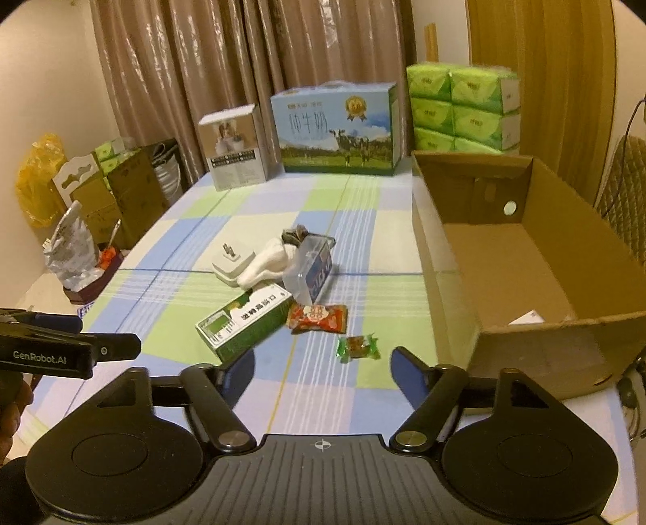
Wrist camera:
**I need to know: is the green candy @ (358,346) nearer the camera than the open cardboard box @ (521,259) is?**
yep

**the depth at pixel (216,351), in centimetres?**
30.9 centimetres or so.

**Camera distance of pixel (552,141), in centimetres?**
I'd estimate 58.4 centimetres.

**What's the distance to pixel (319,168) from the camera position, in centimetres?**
The depth is 67.9 centimetres.

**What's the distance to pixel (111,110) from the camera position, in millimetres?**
Looks like 1402 millimetres.

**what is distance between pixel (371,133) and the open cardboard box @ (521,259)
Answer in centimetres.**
I'd say 39.2 centimetres.

